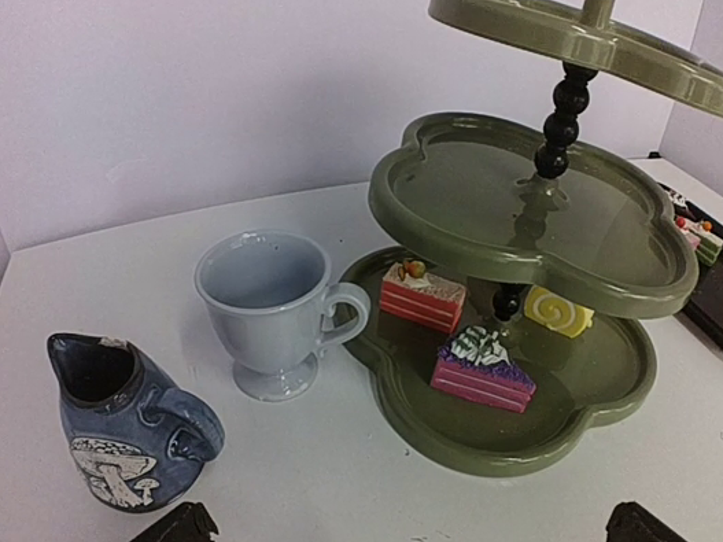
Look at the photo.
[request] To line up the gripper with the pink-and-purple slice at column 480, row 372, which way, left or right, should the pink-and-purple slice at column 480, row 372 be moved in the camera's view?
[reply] Left.
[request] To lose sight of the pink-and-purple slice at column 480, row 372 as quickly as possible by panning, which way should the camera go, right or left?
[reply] Left.
